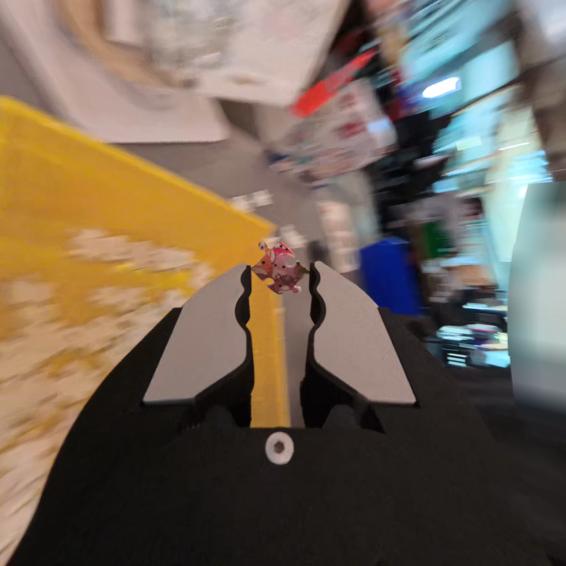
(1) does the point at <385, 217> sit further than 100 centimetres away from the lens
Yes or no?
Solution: Yes.
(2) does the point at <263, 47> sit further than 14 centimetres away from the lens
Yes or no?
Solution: Yes.
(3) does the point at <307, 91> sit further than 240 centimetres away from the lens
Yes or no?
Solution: No.
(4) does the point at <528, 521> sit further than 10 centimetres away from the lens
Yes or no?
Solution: Yes.
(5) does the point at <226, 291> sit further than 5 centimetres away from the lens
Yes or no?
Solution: Yes.
